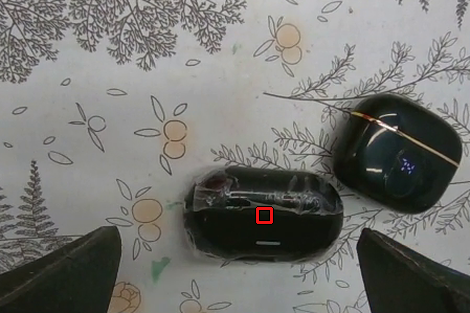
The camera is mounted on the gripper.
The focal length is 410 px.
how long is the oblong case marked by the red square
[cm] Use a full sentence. The estimate for the length of the oblong case marked by the red square is 6.4 cm.
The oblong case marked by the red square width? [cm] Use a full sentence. In reality, the oblong case marked by the red square is 3.7 cm wide.
